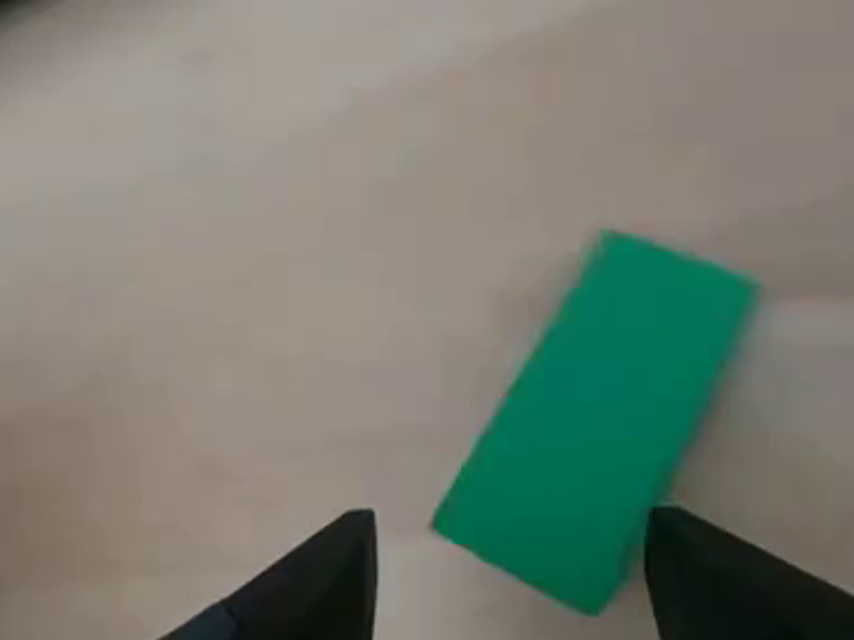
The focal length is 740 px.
Relative to the gripper, how far over to the left or right is the green block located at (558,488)? Use centimetres. No need to be exact. Digits only. Positive means right.

+1

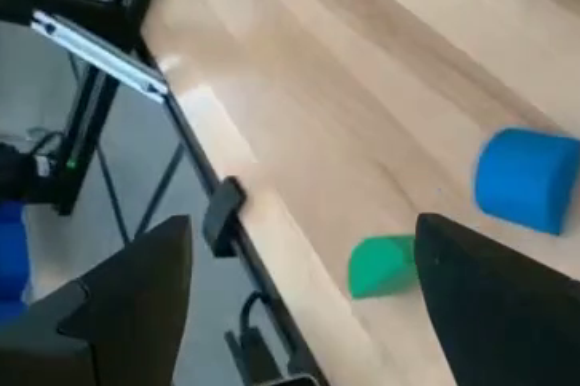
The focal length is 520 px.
Relative to the gripper, how far over to the left or right is the green block? Use centimetres. No need to be exact. Digits only. Use signs: + is right.

+5

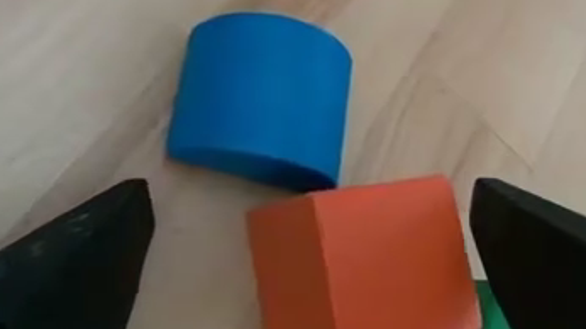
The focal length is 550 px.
Relative to the gripper, how far over to the left or right is the blue cylinder? Use centimetres. No need to be exact. Digits only. Count right as positive.

-1

